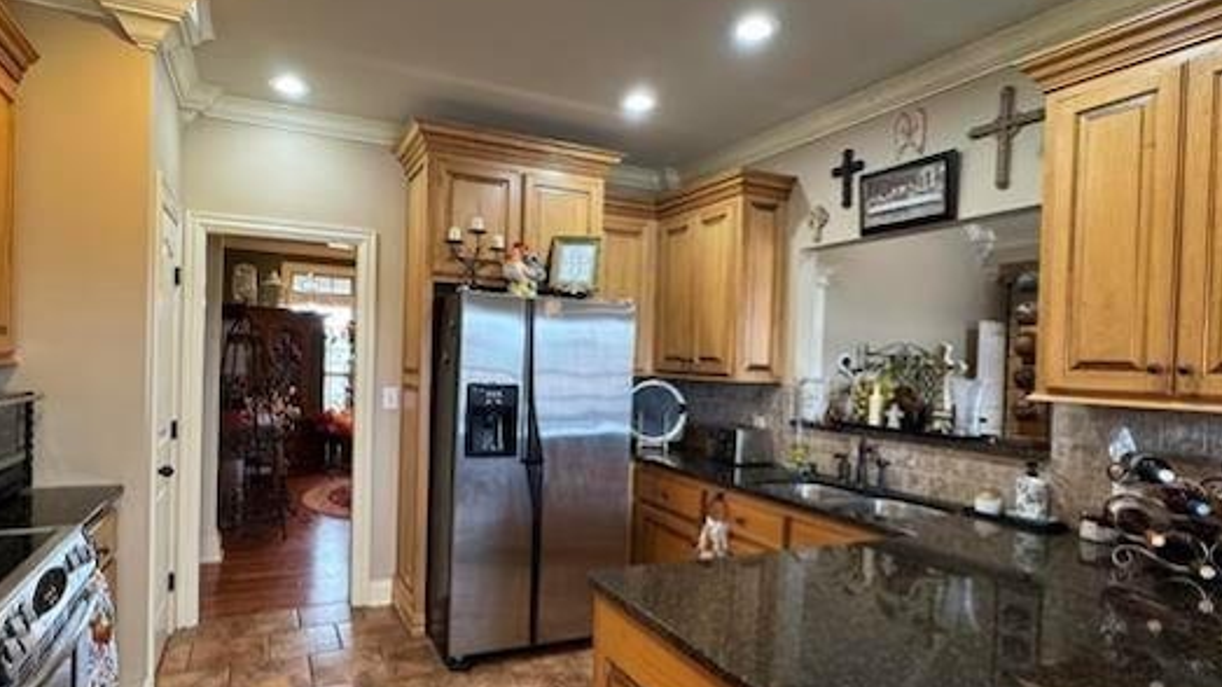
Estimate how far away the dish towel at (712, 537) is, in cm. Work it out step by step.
Opposite edges: (711, 515), (711, 560)
Real size ≈ 15.2 cm
Size in the image = 560 − 515 = 45 px
Focal length ≈ 690 px
Distance = focal length × real size / size in the image = 690 × 15.2 / 45 = 233.1 cm
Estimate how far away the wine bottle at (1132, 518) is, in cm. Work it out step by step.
Opposite edges: (1104, 511), (1167, 522)
Real size ≈ 18.1 cm
Size in the image = √((1167 − 1104)² + (522 − 511)²) = 64 px
Distance = focal length × real size / size in the image = 690 × 18.1 / 64 = 195.1 cm
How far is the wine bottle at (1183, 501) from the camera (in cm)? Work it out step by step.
Opposite edges: (1160, 495), (1211, 508)
Real size ≈ 13.9 cm
Size in the image = √((1211 − 1160)² + (508 − 495)²) = 53 px
Distance = focal length × real size / size in the image = 690 × 13.9 / 53 = 181.0 cm
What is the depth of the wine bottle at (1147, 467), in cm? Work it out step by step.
Opposite edges: (1108, 469), (1178, 477)
Real size ≈ 19.4 cm
Size in the image = √((1178 − 1108)² + (477 − 469)²) = 70 px
Distance = focal length × real size / size in the image = 690 × 19.4 / 70 = 191.2 cm
